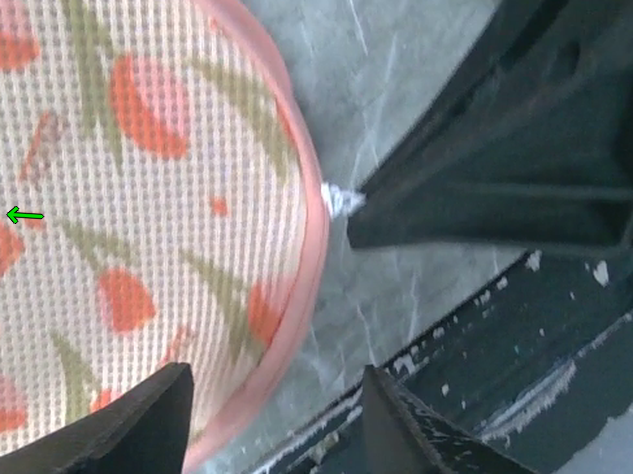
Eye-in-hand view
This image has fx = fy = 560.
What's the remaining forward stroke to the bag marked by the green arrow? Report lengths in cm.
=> About 4.2 cm
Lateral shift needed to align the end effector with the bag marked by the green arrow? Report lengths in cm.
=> Left: 7.8 cm
